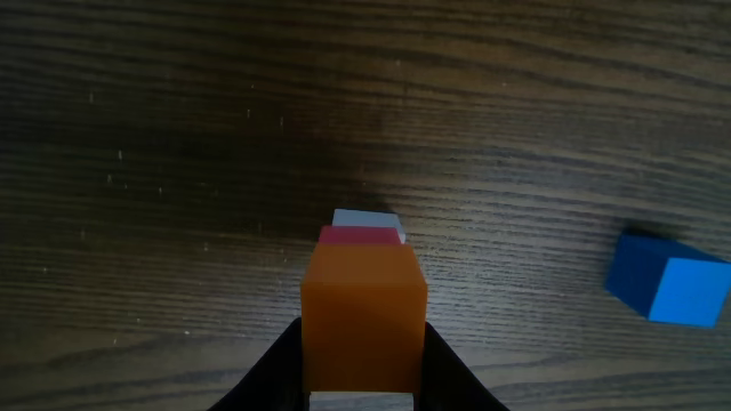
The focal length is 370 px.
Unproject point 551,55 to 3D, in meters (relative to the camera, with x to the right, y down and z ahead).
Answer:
(0.073, -0.057, 0.139)

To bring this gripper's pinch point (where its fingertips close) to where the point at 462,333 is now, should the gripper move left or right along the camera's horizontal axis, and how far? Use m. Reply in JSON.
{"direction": "right", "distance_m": 0.047}

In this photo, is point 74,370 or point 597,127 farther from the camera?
point 74,370

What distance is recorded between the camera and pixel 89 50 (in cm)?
13.6

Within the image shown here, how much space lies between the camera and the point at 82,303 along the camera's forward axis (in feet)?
0.523

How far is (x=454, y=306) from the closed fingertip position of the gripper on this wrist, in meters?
0.079

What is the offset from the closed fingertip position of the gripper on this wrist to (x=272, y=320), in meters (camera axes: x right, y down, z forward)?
(-0.038, 0.014, 0.067)

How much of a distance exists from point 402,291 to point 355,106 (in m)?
0.084

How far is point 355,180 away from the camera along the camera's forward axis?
5.86 inches

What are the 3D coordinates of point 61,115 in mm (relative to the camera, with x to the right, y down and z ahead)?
(-114, -35, 141)

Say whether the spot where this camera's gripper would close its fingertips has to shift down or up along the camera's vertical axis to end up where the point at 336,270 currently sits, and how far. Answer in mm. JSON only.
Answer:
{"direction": "up", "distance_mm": 21}

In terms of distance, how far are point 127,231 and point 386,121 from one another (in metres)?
0.115

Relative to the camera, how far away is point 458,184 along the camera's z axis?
0.492ft

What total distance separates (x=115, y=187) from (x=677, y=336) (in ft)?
0.834

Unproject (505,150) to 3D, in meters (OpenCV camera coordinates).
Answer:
(0.059, -0.022, 0.147)

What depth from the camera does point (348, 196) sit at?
0.150 metres

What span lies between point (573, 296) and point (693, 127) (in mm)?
83

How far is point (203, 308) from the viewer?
16.1 centimetres

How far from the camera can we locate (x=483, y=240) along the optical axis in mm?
156

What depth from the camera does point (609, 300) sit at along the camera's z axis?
16.3 cm

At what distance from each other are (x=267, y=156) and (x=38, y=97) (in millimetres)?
89

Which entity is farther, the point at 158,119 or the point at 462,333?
the point at 462,333

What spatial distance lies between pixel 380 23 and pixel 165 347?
0.164 m

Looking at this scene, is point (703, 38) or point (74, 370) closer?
point (703, 38)

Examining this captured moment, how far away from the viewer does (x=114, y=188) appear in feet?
0.486
